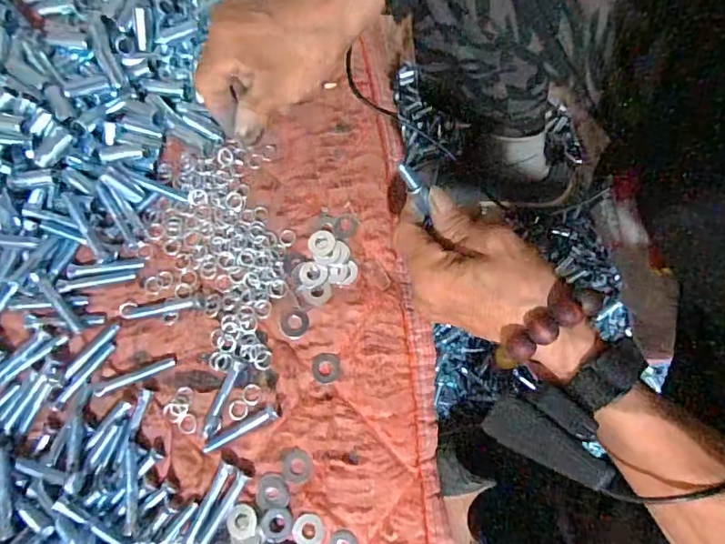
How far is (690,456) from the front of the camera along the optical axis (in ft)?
0.901

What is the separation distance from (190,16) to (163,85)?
63mm

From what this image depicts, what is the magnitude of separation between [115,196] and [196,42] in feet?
0.475

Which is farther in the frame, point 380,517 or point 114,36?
point 114,36

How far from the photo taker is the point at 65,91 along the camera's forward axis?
0.398 meters

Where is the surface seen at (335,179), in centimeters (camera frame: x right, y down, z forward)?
(-2.2, -7.5, 41.8)

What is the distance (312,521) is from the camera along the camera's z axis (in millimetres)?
351

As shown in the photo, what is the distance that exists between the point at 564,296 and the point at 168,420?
28.2 centimetres

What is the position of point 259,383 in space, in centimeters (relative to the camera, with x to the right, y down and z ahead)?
(-7.5, 8.1, 37.3)

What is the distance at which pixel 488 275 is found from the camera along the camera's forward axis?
0.317 m

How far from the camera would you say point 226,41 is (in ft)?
1.108

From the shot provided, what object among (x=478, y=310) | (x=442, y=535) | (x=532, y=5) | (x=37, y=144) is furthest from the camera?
(x=532, y=5)

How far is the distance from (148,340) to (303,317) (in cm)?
11.6

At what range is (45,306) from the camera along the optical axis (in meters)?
0.387

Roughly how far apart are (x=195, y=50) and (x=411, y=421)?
34.4 centimetres

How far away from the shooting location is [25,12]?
1.465ft

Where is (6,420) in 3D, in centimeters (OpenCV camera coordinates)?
(-25.0, 10.5, 36.2)

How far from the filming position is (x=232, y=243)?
40.0 cm

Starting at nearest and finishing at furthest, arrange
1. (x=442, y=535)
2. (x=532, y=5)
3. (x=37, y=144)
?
1. (x=442, y=535)
2. (x=37, y=144)
3. (x=532, y=5)

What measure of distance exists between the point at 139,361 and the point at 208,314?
60mm

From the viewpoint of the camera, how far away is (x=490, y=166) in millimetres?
701

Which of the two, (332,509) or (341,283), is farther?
(341,283)

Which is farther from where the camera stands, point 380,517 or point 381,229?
point 381,229
